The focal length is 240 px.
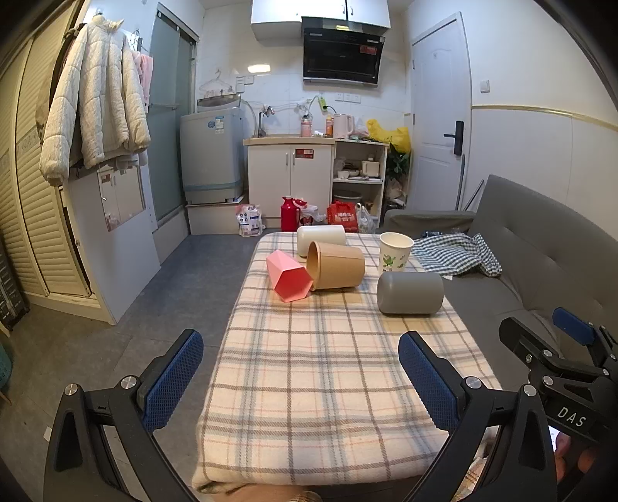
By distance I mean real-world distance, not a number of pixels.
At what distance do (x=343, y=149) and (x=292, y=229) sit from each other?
37.09 inches

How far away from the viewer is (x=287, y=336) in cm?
33.5

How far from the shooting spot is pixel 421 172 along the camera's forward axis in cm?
181.1

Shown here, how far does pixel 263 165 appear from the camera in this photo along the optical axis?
1.84 m

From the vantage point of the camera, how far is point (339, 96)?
1879 millimetres

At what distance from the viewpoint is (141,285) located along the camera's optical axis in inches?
48.43

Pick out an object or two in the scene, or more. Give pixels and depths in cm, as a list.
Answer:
- white paper cup [395, 252]: 42.9 cm
- pink faceted cup [288, 275]: 38.3 cm
- grey cup [410, 292]: 34.1 cm
- plaid-covered table [309, 379]: 27.0 cm
- tan cup [336, 265]: 39.5 cm

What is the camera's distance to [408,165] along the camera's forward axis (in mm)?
1982

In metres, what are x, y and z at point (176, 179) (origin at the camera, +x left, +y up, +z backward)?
(1.044, 0.721, -1.735)

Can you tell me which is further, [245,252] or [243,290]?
[245,252]

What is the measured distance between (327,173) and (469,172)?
3.735ft

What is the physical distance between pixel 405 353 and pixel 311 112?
239.7 cm

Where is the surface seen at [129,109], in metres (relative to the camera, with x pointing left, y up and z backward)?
(0.753, 0.687, -0.678)

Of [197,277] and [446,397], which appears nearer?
[446,397]

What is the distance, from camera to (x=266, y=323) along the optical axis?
14.08 inches

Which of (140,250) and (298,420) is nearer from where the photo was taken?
(298,420)

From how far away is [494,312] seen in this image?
636 millimetres

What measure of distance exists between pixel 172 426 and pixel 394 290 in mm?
796
